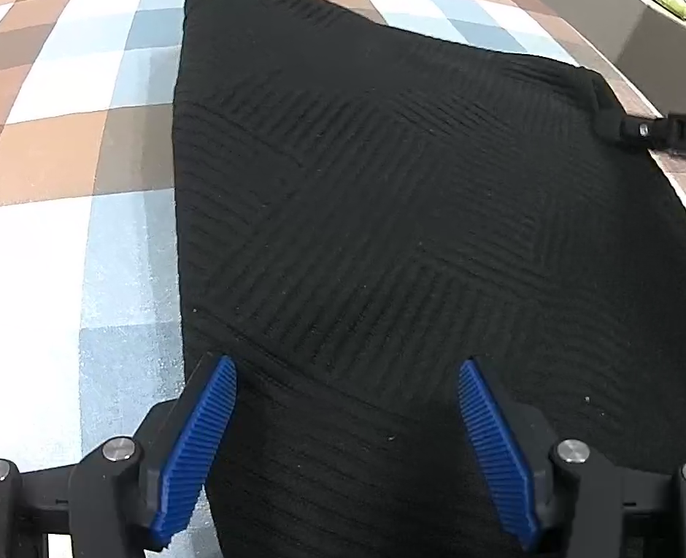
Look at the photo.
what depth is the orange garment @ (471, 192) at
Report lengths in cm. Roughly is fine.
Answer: I don't see an orange garment.
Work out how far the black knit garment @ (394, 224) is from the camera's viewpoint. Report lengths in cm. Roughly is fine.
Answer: Roughly 18 centimeters.
